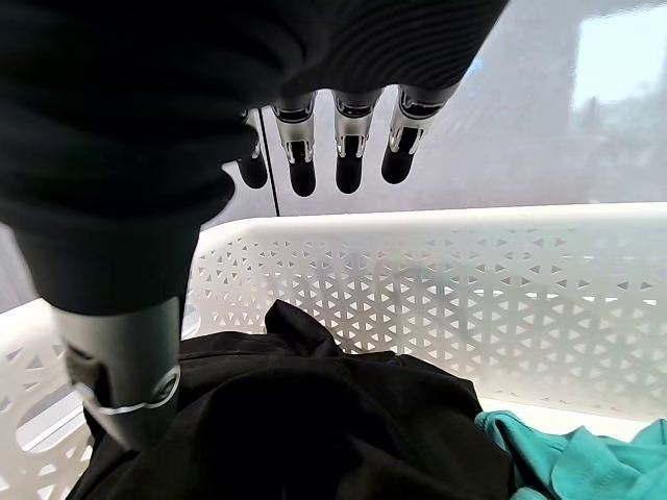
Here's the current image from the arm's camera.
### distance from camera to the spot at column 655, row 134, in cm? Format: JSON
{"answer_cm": 32.6}

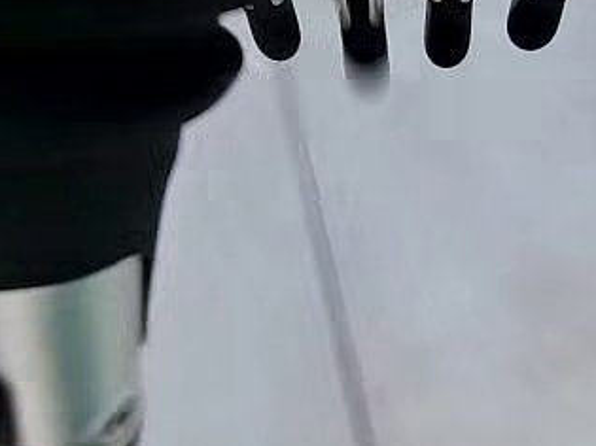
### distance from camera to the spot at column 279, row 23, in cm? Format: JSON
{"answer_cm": 15.1}

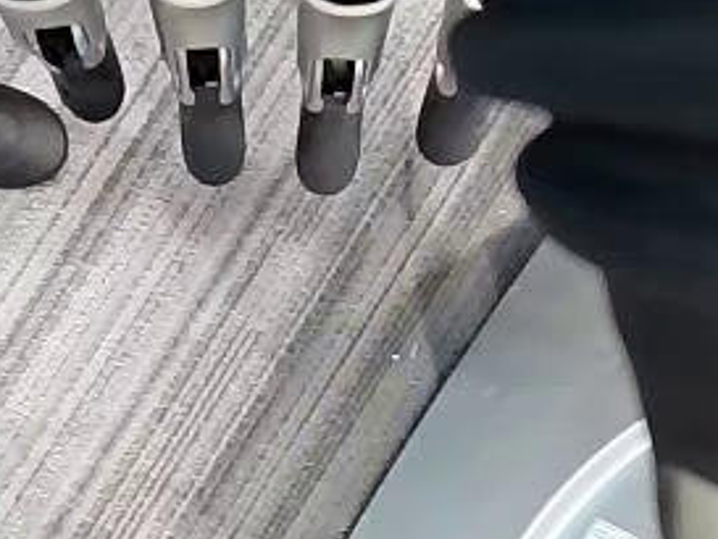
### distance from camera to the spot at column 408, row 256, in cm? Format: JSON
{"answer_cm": 63.9}

